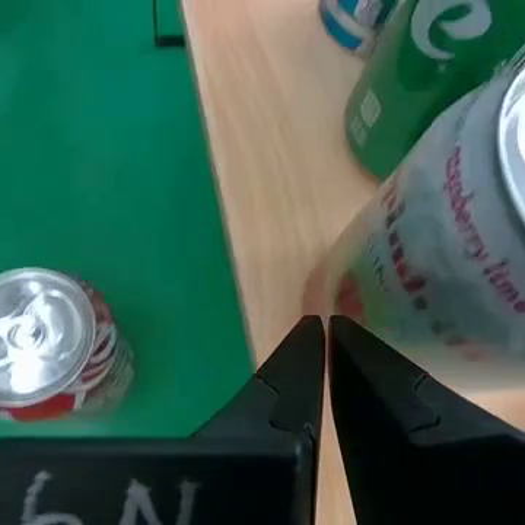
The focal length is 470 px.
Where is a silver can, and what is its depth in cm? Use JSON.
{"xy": [40, 359], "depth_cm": 18.5}
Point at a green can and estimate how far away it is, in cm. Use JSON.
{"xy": [452, 41], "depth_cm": 13.8}
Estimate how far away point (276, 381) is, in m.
0.072
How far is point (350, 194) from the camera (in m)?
0.210
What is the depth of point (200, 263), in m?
0.337
